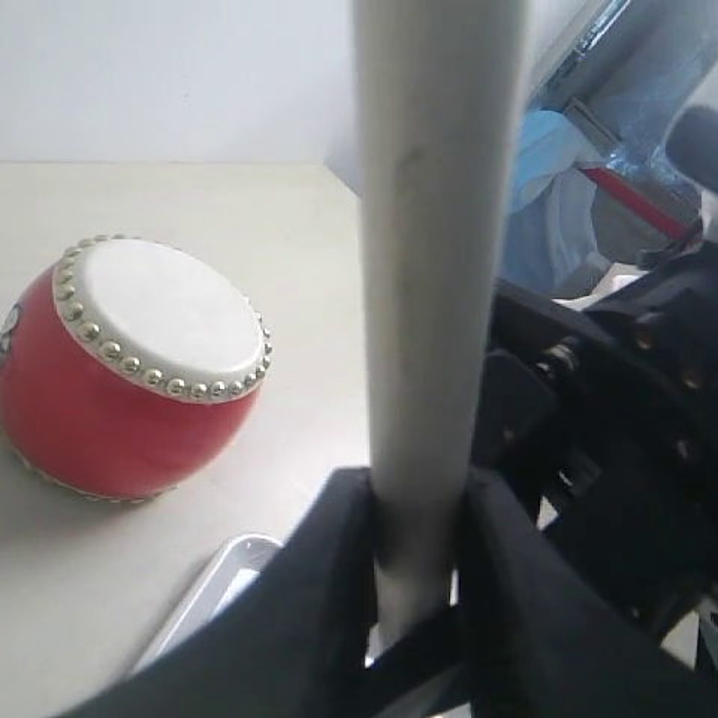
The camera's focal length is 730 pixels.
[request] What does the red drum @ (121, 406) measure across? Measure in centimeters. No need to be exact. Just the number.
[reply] 13
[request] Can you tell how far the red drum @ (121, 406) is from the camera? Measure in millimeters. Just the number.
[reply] 362
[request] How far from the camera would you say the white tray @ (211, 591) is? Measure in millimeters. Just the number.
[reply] 412
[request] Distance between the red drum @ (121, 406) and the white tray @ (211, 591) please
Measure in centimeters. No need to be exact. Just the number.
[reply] 12
